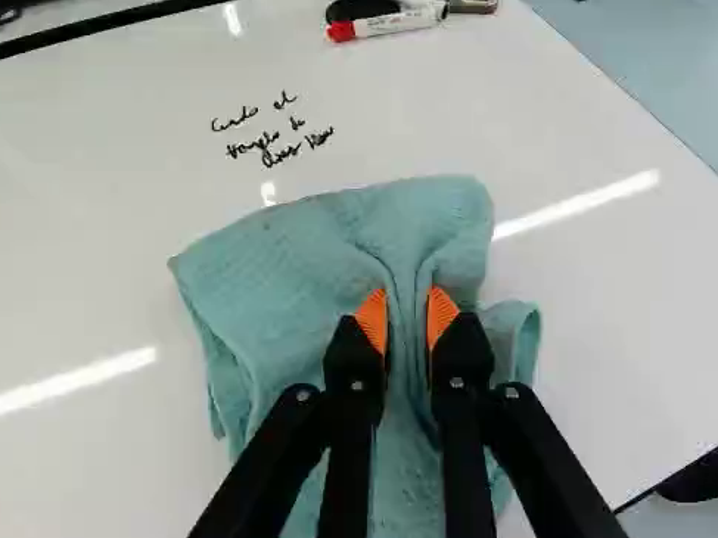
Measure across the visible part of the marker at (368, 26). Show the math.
True span ≈ 12.3 cm
Edge pixels: (326, 33), (435, 17)
Span in the image = √((435 - 326)² + (33 - 17)²) = 110 px
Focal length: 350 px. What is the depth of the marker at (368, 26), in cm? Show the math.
Depth = focal length · true span / span in the image = 350 · 12.3 / 110 = 39.1 cm
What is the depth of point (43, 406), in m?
0.204
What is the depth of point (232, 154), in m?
0.308
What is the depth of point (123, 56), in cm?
38.1
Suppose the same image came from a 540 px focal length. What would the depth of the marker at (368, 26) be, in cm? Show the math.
Depth = focal length · true span / span in the image = 540 · 12.3 / 110 = 60.4 cm
